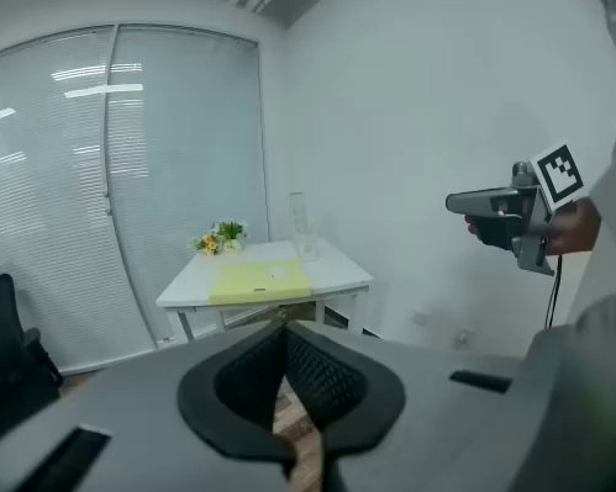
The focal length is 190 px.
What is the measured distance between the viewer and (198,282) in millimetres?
667

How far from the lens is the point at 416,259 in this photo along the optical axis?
0.964 metres

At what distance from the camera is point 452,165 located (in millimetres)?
735

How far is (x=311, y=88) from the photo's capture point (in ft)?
3.860

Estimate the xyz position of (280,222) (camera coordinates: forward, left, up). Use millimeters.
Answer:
(1545, 228, 198)

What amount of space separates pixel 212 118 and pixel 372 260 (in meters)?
1.442

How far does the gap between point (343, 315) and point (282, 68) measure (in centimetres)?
221.7

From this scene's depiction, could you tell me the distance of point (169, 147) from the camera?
889mm

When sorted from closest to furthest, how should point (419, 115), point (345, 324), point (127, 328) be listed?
point (419, 115)
point (127, 328)
point (345, 324)

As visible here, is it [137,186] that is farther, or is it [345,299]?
[345,299]

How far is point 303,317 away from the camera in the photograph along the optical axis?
5.294ft

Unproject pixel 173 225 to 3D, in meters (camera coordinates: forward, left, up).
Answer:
(1.020, 0.870, 0.128)

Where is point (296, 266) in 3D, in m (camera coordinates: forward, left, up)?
(0.728, 0.043, -0.083)

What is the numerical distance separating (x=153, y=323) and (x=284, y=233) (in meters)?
1.252

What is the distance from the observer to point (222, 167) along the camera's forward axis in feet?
3.787

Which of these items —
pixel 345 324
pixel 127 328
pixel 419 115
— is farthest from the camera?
pixel 345 324

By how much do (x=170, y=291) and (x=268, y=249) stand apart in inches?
22.06

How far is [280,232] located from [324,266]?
32.46 inches

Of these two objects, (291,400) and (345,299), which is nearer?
(291,400)

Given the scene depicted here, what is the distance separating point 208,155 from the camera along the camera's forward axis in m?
1.066

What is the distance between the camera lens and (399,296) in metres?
1.076

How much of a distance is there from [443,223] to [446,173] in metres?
0.244
